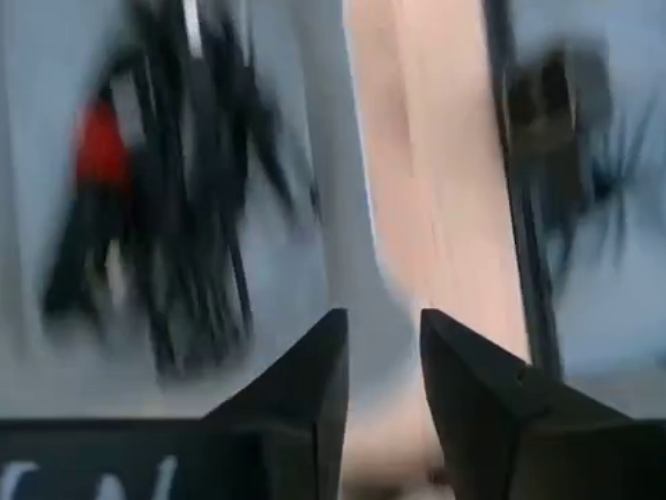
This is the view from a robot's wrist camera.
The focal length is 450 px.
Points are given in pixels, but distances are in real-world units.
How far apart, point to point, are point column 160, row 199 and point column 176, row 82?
5.1cm

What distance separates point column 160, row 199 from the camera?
18.5cm

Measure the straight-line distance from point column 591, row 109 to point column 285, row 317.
17.7cm

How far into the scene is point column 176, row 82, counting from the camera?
19.2cm

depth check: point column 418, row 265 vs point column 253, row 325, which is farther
point column 418, row 265

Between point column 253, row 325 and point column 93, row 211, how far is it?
7.8cm

